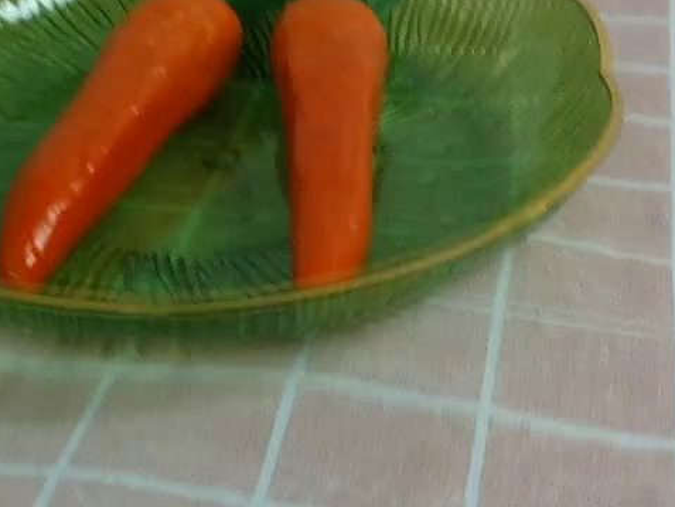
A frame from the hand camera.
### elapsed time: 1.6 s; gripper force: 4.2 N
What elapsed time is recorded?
1.6 s

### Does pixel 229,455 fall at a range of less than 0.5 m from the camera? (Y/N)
Y

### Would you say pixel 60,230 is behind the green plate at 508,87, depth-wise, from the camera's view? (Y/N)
N

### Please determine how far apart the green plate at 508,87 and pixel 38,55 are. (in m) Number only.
0.167

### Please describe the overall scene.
Two orange carrots, possibly artificial, rest on a translucent green dish with a gold-coloured rim. The dish sits on a pinkish cloth patterned with a grid of white lines. The image is slightly blurred.

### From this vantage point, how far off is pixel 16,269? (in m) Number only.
0.354

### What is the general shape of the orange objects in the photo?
Elongated and tapered

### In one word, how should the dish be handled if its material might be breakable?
Gently

